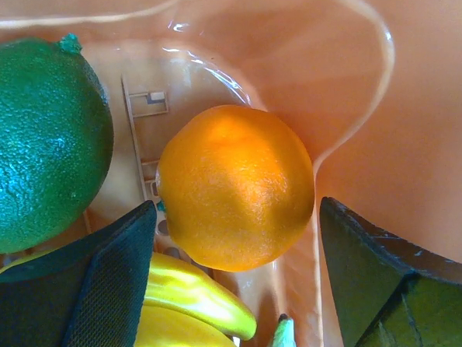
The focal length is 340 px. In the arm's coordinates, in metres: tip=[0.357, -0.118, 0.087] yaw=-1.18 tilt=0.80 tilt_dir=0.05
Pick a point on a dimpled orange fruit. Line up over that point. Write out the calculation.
Dimpled orange fruit: pixel (235, 186)
Going straight down, the gripper lands at: (239, 206)
Offset right in the image ≈ -0.009 m
Offset up in the image ≈ 0.013 m
Image right, in the arm's axes = (cos(yaw), sin(yaw)) = (cos(-1.18), sin(-1.18)) = (0.381, -0.925)
Image up, in the arm's axes = (-sin(yaw), cos(yaw)) = (0.925, 0.381)
Move = offset right · image right + offset up · image up = -0.009 · (0.381, -0.925) + 0.013 · (0.925, 0.381) = (0.009, 0.013) m
Goal = tip + move = (0.357, -0.118) + (0.009, 0.013) = (0.366, -0.105) m
Distance to move = √(0.009² + 0.013²) = 0.016 m
Lined up before the move (within 0.02 m)? 0.016 < 0.02, so yes
